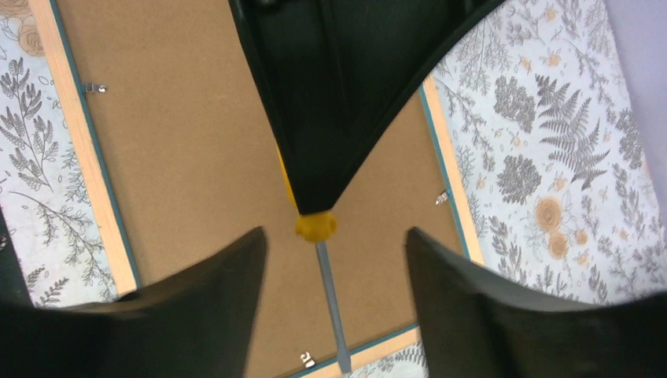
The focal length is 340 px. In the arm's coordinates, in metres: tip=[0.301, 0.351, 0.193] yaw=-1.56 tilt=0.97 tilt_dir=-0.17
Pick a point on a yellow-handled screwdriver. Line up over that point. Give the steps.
Yellow-handled screwdriver: pixel (315, 224)
Going straight down, the gripper lands at: (290, 225)
Error right in the image: about -0.010 m (as if seen from straight overhead; perspective puts the point's pixel right of the landing spot)
Error up in the image: about 0.005 m
Image right, in the arm's axes = (cos(yaw), sin(yaw)) = (cos(-1.56), sin(-1.56)) = (0.011, -1.000)
Image up, in the arm's axes = (-sin(yaw), cos(yaw)) = (1.000, 0.011)
Move = error right * image right + error up * image up = -0.010 * (0.011, -1.000) + 0.005 * (1.000, 0.011) = (0.005, 0.010) m
Goal = tip + move = (0.301, 0.351) + (0.005, 0.010) = (0.306, 0.361) m
Length of the move = sqrt(0.005^2 + 0.010^2) = 0.011 m
Lined up to begin with (within 0.02 m)? 0.011 < 0.02, so yes
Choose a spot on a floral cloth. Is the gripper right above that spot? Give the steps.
Floral cloth: pixel (54, 234)
Going straight down, the gripper lands at: (290, 225)
Error right in the image: about -0.197 m
Error up in the image: about -0.005 m
Image right, in the arm's axes = (cos(yaw), sin(yaw)) = (cos(-1.56), sin(-1.56)) = (0.011, -1.000)
Image up, in the arm's axes = (-sin(yaw), cos(yaw)) = (1.000, 0.011)
Move = error right * image right + error up * image up = -0.197 * (0.011, -1.000) + (-0.005) * (1.000, 0.011) = (-0.007, 0.197) m
Goal = tip + move = (0.301, 0.351) + (-0.007, 0.197) = (0.294, 0.548) m
Length of the move = sqrt((-0.007)^2 + 0.197^2) = 0.197 m
Lined up (within 0.02 m)? 0.197 >= 0.02, so no
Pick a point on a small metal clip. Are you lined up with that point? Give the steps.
Small metal clip: pixel (91, 88)
Going straight down, the gripper lands at: (290, 225)
Error right in the image: about -0.169 m
Error up in the image: about 0.117 m
Image right, in the arm's axes = (cos(yaw), sin(yaw)) = (cos(-1.56), sin(-1.56)) = (0.011, -1.000)
Image up, in the arm's axes = (-sin(yaw), cos(yaw)) = (1.000, 0.011)
Move = error right * image right + error up * image up = -0.169 * (0.011, -1.000) + 0.117 * (1.000, 0.011) = (0.115, 0.170) m
Goal = tip + move = (0.301, 0.351) + (0.115, 0.170) = (0.416, 0.521) m
Length of the move = sqrt(0.115^2 + 0.170^2) = 0.205 m
Lined up (within 0.02 m)? 0.205 >= 0.02, so no
